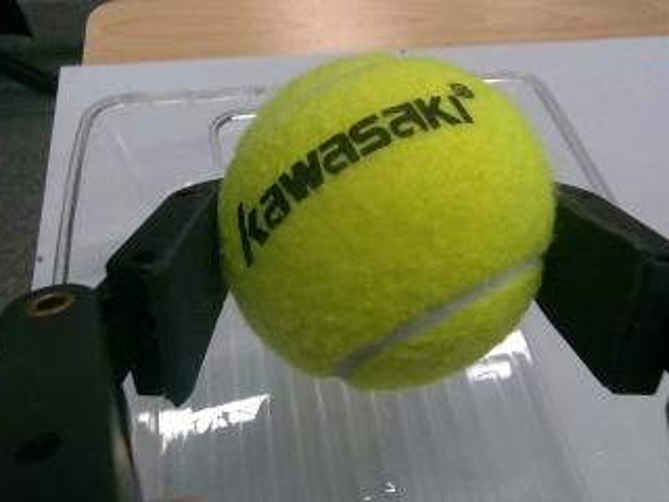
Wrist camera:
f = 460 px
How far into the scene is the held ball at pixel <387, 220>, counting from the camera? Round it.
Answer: 6 centimeters
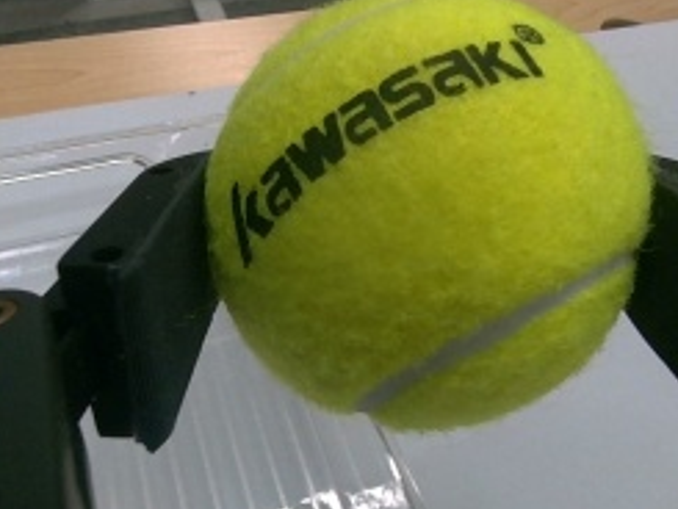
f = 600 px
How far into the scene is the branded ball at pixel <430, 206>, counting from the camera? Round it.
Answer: 6 centimeters
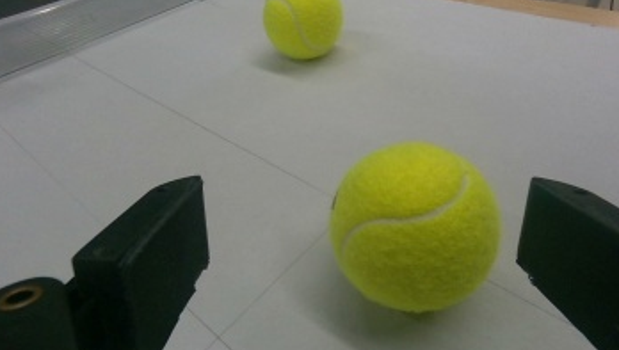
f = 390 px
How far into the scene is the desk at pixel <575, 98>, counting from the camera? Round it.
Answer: 26 centimeters
